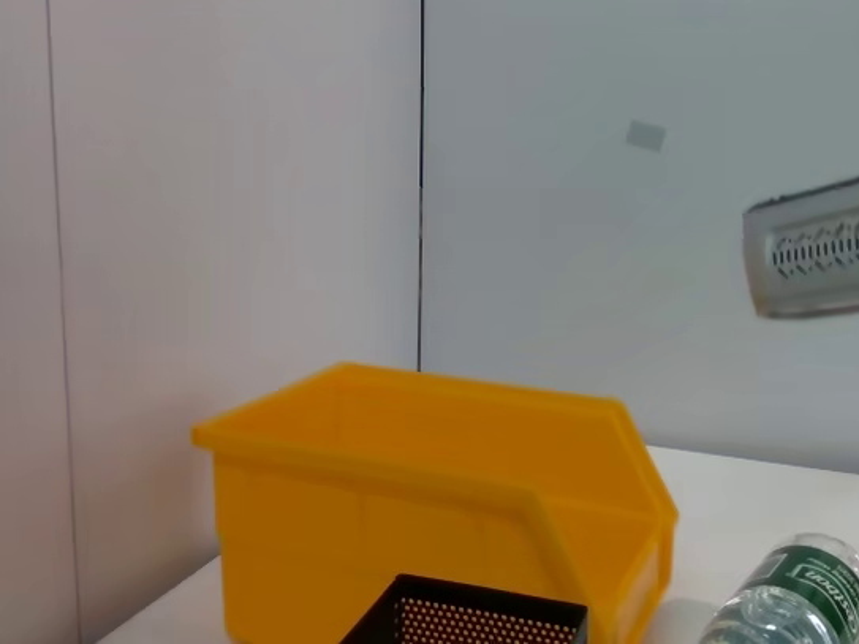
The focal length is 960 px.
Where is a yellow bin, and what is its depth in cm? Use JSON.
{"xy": [429, 503], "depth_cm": 43.5}
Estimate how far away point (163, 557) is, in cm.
57.9
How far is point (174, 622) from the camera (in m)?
0.527
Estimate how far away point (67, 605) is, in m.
0.511
